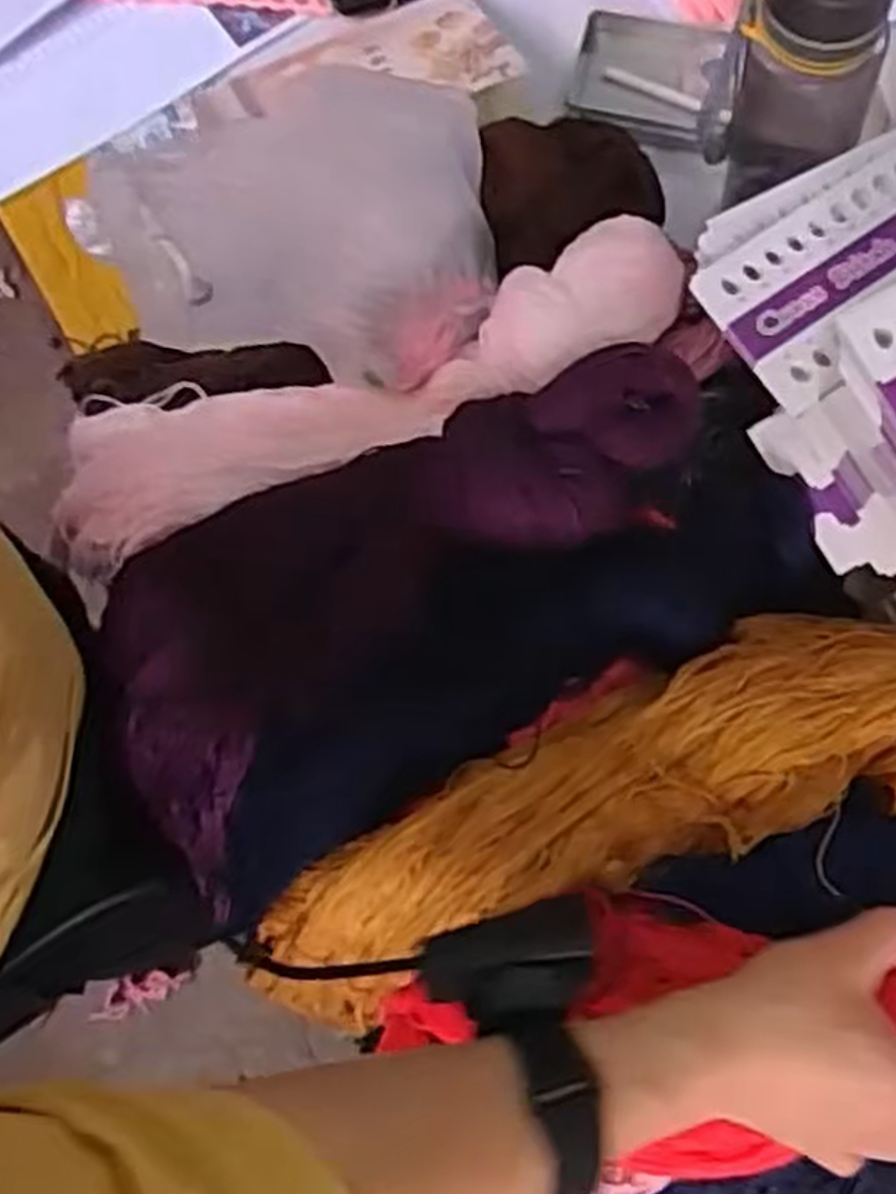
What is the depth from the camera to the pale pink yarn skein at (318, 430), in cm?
57.0
